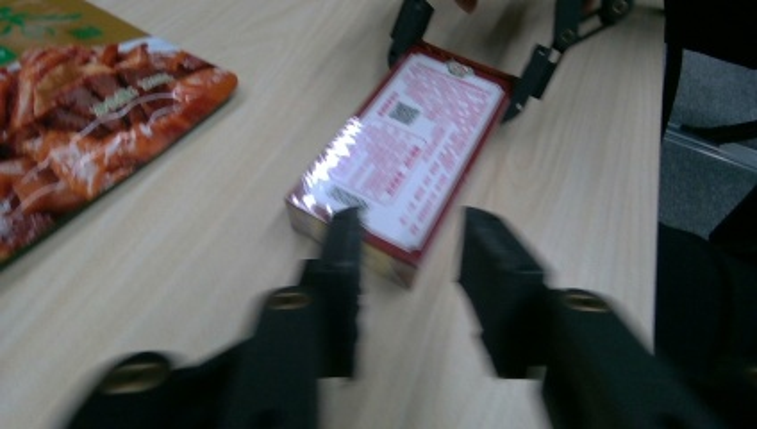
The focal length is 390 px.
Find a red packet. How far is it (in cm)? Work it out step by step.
Location: (390, 167)
Endpoints: (347, 123), (459, 183)
Apparent size = sqrt((459 - 347)^2 + (183 - 123)^2) = 127 px
Physical size: about 5.6 cm
Depth = focal length * physical size / apparent size = 390 * 5.6 / 127 = 17.2 cm
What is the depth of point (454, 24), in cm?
26.7
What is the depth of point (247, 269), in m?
0.158
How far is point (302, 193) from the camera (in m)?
0.154
